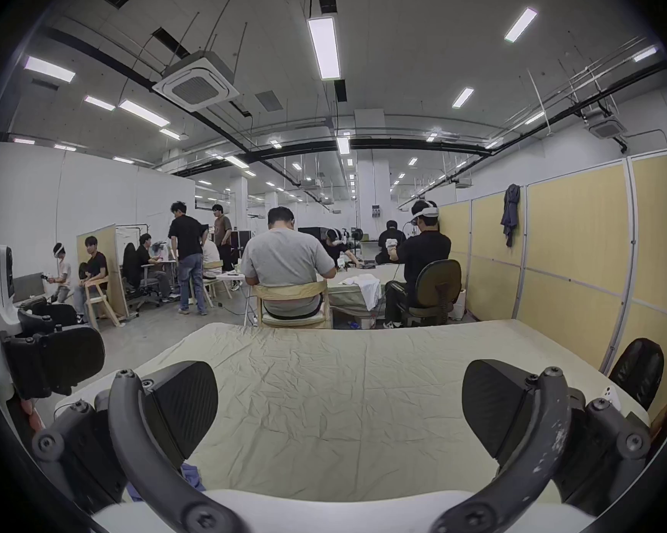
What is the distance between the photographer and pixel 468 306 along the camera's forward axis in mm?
2499

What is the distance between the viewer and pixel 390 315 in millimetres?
2190

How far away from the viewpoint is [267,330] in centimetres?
127.7

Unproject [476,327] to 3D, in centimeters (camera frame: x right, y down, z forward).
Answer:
(83.2, 36.6, 106.8)

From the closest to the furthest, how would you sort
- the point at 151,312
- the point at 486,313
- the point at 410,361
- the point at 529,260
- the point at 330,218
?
the point at 410,361
the point at 529,260
the point at 486,313
the point at 151,312
the point at 330,218

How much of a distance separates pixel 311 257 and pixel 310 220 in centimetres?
629.7

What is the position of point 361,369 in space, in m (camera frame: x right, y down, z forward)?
(0.114, 0.433, 0.850)

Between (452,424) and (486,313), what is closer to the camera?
(452,424)

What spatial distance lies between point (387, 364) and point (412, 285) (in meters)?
1.030

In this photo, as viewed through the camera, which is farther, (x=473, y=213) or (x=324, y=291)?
(x=473, y=213)

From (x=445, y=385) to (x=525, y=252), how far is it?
4.848ft

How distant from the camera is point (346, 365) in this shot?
2.882ft

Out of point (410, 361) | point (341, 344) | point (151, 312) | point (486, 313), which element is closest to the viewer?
point (410, 361)

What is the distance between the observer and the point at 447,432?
0.452m

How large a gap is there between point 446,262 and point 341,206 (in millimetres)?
6223

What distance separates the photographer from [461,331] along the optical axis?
1060mm

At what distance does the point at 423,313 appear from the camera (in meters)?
1.743

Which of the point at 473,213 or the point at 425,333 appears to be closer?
the point at 425,333

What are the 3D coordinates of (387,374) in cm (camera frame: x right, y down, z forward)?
(21.3, 43.6, 79.6)

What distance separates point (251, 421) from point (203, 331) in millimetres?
886

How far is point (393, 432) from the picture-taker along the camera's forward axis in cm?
49.9

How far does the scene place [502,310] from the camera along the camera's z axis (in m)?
1.702

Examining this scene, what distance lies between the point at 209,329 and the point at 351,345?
93.0 centimetres
